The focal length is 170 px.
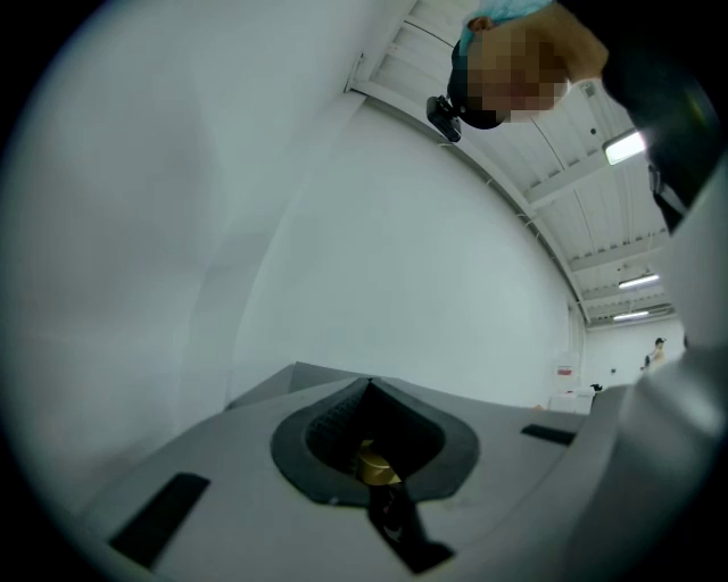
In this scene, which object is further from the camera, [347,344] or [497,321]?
[497,321]

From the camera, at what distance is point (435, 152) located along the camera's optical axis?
1.003 m

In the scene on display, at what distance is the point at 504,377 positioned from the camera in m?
0.832

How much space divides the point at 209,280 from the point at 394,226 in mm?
690

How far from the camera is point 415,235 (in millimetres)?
747

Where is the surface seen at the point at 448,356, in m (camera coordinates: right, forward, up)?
(0.373, 0.693, -0.294)

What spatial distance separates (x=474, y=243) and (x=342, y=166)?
851mm

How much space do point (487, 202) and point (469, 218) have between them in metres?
0.442

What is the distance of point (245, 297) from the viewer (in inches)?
16.35

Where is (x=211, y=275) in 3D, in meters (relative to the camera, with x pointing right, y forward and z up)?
(-0.424, 0.380, 0.041)

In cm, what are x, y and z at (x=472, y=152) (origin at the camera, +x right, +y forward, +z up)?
(87.8, 103.8, 112.7)

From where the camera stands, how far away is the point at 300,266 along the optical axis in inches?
21.20

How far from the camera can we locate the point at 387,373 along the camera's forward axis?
0.580 m

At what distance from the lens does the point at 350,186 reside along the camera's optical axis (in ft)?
2.209

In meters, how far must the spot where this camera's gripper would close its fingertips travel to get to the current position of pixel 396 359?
0.544

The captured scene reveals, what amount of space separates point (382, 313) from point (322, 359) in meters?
0.262

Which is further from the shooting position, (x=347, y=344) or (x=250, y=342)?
(x=347, y=344)

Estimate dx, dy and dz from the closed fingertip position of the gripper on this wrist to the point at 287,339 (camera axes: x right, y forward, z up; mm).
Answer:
(-243, 374, -95)

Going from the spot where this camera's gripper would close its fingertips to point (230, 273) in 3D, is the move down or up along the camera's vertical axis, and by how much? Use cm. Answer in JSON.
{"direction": "up", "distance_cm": 10.1}

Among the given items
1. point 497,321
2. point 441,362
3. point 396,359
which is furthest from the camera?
point 497,321

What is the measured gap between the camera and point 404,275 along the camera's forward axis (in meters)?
0.681

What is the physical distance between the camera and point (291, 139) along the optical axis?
1.841 ft

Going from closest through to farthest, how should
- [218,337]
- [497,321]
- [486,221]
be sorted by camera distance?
[218,337], [497,321], [486,221]

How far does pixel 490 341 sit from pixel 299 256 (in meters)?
1.048

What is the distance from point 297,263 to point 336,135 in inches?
28.10

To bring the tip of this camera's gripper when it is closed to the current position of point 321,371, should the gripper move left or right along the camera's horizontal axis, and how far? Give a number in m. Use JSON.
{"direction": "left", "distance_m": 0.144}

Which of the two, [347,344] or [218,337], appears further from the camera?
[347,344]
